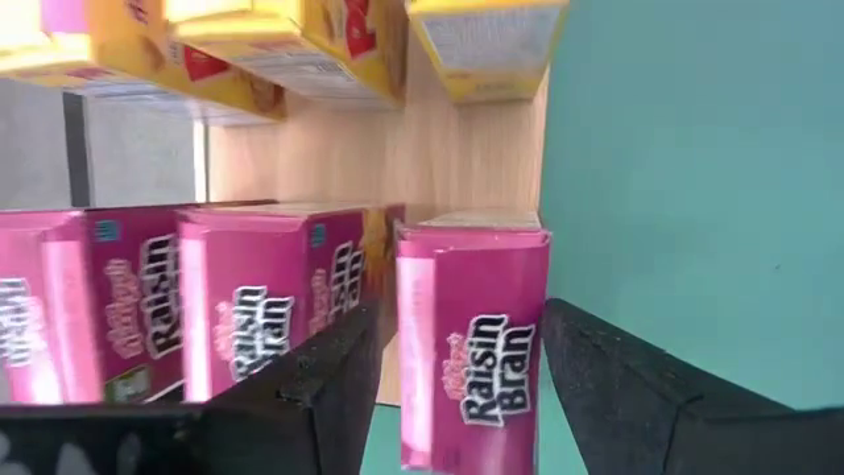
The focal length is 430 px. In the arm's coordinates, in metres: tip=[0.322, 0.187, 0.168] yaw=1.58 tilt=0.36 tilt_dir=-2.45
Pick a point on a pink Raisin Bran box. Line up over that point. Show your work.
Pink Raisin Bran box: pixel (472, 255)
Going straight down, the gripper lands at: (465, 316)
Gap right in the image ≈ 0.002 m
Gap up in the image ≈ 0.016 m
Image right, in the arm's axes = (cos(yaw), sin(yaw)) = (cos(1.58), sin(1.58)) = (-0.009, 1.000)
Image up, in the arm's axes = (-sin(yaw), cos(yaw)) = (-1.000, -0.009)
Move = gap right × image right + gap up × image up = 0.002 × (-0.009, 1.000) + 0.016 × (-1.000, -0.009) = (-0.016, 0.002) m
New position = tip + move = (0.322, 0.187) + (-0.016, 0.002) = (0.306, 0.189) m
Distance to move = √((-0.016)² + 0.002²) = 0.016 m
Already lined up (within 0.02 m)? 0.016 < 0.02, so yes
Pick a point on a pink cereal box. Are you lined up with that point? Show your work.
Pink cereal box: pixel (89, 259)
Going straight down, the gripper lands at: (465, 316)
Gap right in the image ≈ -0.124 m
Gap up in the image ≈ 0.012 m
Image right, in the arm's axes = (cos(yaw), sin(yaw)) = (cos(1.58), sin(1.58)) = (-0.009, 1.000)
Image up, in the arm's axes = (-sin(yaw), cos(yaw)) = (-1.000, -0.009)
Move = gap right × image right + gap up × image up = -0.124 × (-0.009, 1.000) + 0.012 × (-1.000, -0.009) = (-0.011, -0.124) m
New position = tip + move = (0.322, 0.187) + (-0.011, -0.124) = (0.311, 0.063) m
Distance to move = √((-0.011)² + (-0.124)²) = 0.124 m
Lined up (within 0.02 m)? 0.124 ≥ 0.02, so no
